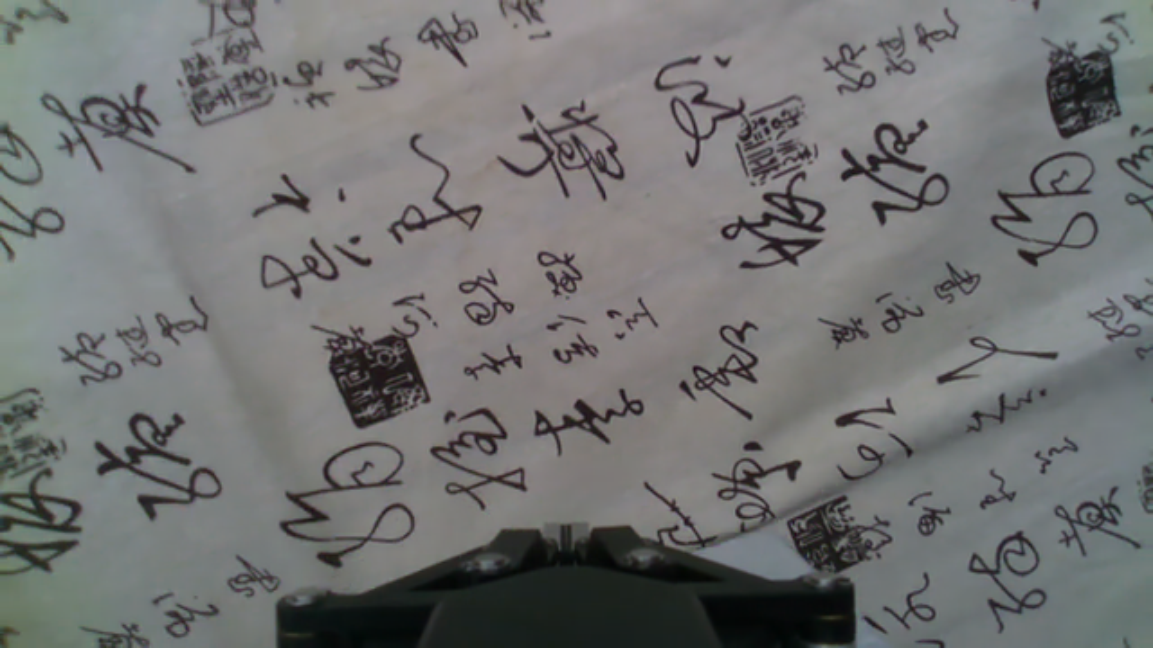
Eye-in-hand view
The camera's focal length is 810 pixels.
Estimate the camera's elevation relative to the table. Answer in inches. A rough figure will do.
12

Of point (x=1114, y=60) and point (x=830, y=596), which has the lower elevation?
point (x=1114, y=60)

